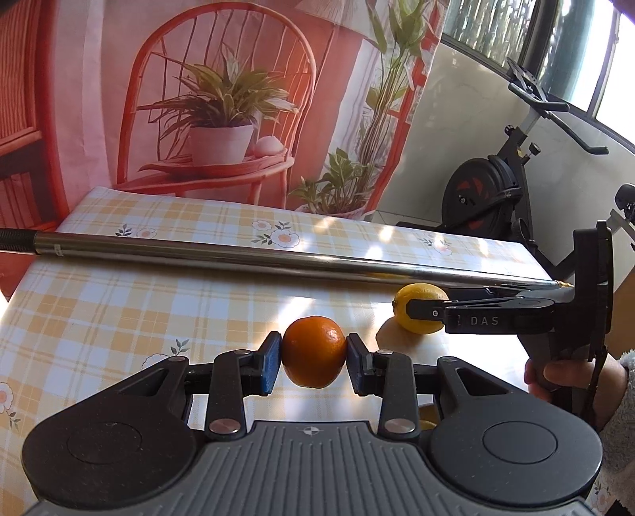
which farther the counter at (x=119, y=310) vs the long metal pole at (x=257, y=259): The long metal pole
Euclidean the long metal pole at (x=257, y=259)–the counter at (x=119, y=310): 15 cm
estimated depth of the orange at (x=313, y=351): 13 cm
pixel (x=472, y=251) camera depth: 50 cm
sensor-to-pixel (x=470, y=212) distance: 123 cm
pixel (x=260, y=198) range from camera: 71 cm
